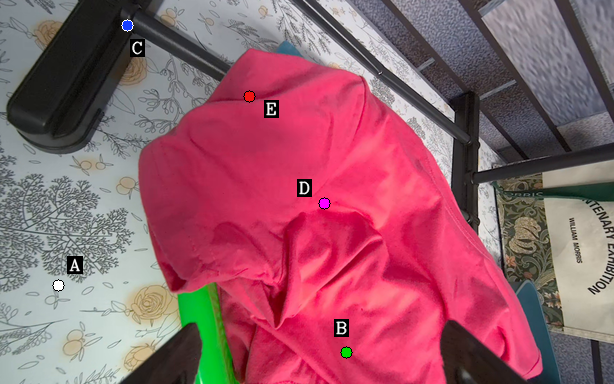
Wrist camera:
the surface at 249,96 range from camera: 6.7 inches
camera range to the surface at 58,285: 7.5 inches
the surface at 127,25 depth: 8.3 inches
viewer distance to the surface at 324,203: 8.7 inches
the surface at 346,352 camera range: 8.0 inches
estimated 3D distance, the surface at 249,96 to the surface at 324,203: 4.1 inches
